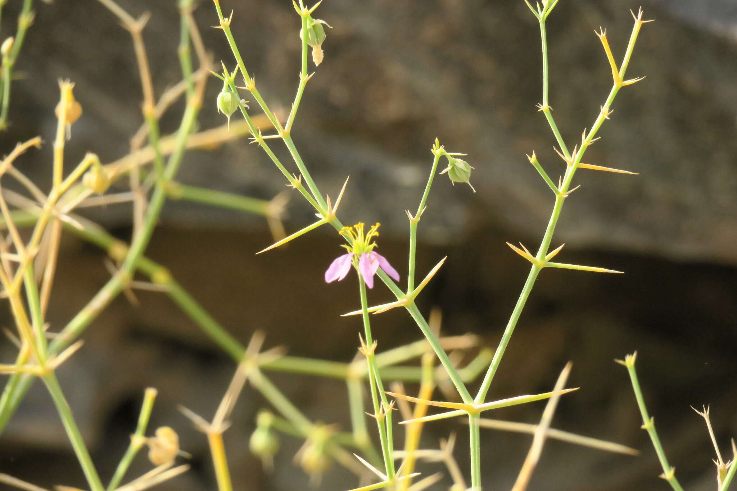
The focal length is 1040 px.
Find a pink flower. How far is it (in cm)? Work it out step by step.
Position in the image: (363, 267)
Edge pixels: (327, 268), (396, 269)
Apparent size = √((396 − 327)² + (269 − 268)²) = 69 px
Actual size ≈ 1.2 cm
Depth = focal length × actual size / apparent size = 1040 × 1.2 / 69 = 18.1 cm
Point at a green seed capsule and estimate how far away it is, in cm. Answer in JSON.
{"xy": [315, 37], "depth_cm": 18.2}
